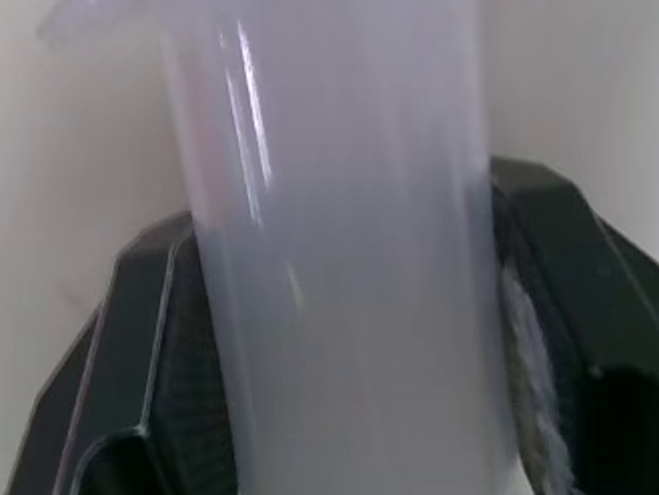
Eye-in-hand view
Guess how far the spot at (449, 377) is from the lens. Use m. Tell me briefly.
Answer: 0.082 m, roughly.
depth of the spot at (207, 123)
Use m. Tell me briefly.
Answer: Close to 0.079 m.
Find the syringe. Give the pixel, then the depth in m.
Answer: (333, 299), 0.078 m
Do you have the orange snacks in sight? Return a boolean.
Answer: False
